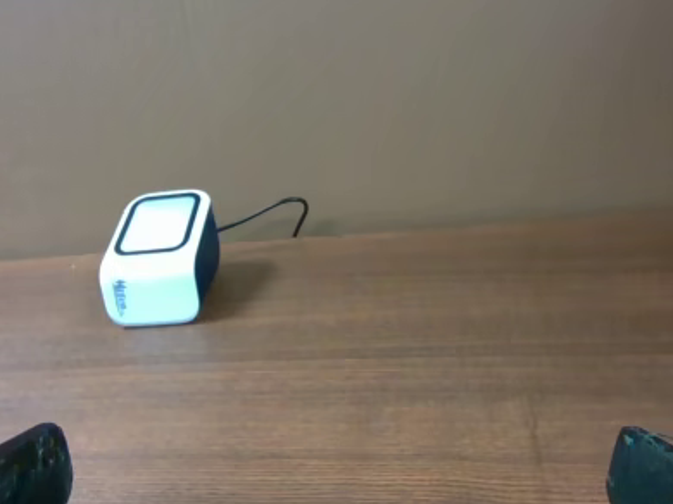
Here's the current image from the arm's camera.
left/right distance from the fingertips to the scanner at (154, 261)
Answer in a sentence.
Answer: To line the gripper up with the scanner, it needs to move 16.5 cm left.
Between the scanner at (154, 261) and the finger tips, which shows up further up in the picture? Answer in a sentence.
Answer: In the picture, the scanner at (154, 261) appears further up.
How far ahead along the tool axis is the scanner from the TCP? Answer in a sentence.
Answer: Along the tool axis, the scanner sits beyond the tool tip by 36.8 cm.
